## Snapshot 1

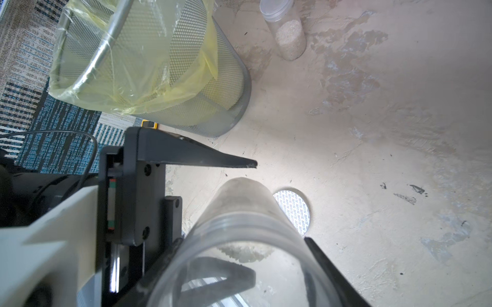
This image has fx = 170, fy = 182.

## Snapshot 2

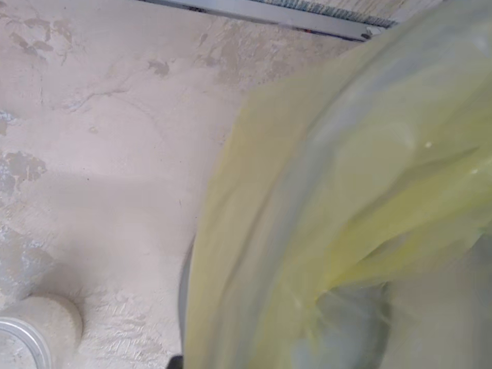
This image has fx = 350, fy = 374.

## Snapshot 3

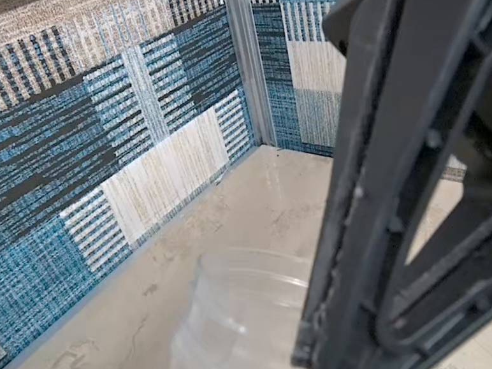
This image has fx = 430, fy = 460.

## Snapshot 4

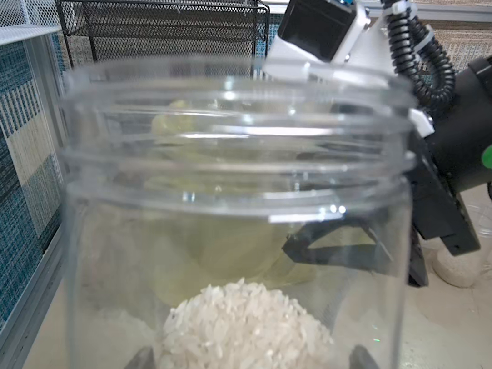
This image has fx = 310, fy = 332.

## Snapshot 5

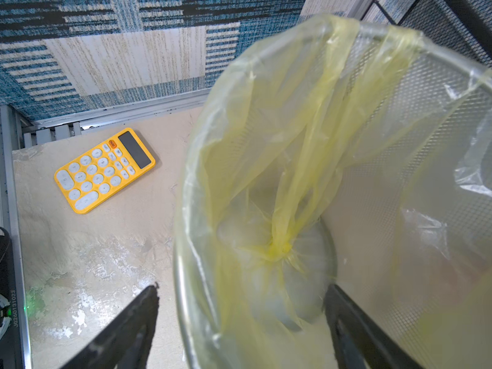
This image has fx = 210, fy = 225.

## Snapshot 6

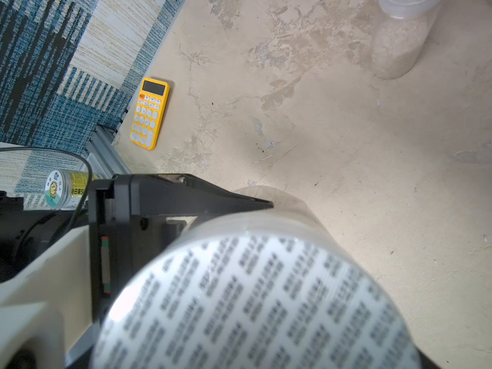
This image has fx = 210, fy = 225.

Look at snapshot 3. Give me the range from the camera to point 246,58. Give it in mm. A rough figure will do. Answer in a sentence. The camera is 840 millimetres from point 246,58.
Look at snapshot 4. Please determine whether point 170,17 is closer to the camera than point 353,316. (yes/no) no
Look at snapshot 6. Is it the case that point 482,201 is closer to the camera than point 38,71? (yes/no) yes
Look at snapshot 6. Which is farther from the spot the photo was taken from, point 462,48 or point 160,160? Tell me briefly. point 160,160
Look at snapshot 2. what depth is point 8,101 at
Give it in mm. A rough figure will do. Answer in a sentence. The camera is 318 millimetres from point 8,101.
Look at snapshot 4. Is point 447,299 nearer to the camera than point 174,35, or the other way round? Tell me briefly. Point 447,299, I think.
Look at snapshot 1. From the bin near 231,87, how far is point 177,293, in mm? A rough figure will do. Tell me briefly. Roughly 329 millimetres in a straight line.
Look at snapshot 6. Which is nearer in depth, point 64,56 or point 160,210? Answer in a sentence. The closer one is point 160,210.
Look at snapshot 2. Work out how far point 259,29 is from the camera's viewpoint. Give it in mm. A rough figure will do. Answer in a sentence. It's 407 millimetres away.
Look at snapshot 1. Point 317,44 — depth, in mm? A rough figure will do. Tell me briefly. Approximately 357 millimetres.
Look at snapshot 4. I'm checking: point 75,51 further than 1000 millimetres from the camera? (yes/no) no
